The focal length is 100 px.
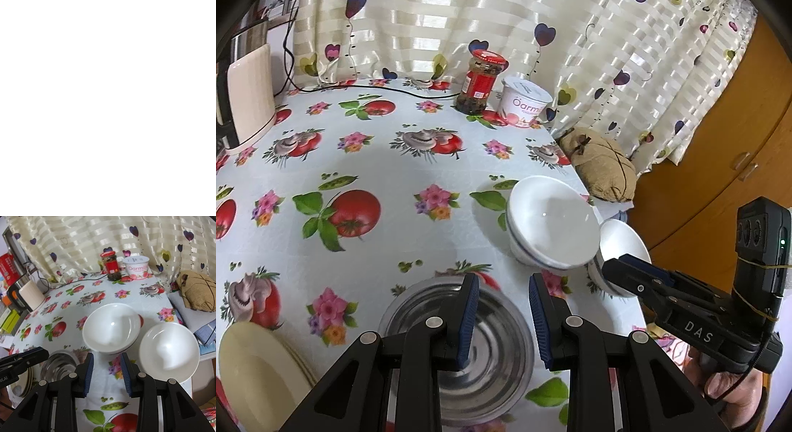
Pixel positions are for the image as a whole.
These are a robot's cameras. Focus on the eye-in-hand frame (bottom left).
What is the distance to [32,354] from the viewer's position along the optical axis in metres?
0.112

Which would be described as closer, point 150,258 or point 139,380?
point 139,380

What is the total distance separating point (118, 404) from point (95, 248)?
2.024 feet

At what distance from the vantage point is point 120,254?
1.436 ft

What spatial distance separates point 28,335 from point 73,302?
275 mm

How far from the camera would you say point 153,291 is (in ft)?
1.066

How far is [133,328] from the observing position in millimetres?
192

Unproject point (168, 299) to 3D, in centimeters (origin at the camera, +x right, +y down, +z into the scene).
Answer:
(18.8, -8.0, 27.4)

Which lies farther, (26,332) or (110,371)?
(26,332)

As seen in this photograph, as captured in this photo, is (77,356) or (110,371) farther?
(77,356)

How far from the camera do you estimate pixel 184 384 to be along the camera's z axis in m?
0.132

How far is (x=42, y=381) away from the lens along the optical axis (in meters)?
0.059

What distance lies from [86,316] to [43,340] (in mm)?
190

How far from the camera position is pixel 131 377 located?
7.1cm

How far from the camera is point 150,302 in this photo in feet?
0.965

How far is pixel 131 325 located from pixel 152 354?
6.9cm

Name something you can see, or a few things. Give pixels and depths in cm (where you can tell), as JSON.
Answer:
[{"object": "kettle", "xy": [26, 295], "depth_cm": 42.1}, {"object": "brown sack", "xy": [200, 292]}, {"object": "steel bowl", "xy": [59, 363], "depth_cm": 23.1}, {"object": "single white bowl", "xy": [169, 350], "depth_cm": 17.6}, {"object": "stacked white bowls", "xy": [110, 327], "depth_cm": 22.6}]

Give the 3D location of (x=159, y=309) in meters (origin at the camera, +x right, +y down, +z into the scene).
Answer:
(0.149, -0.042, 0.266)
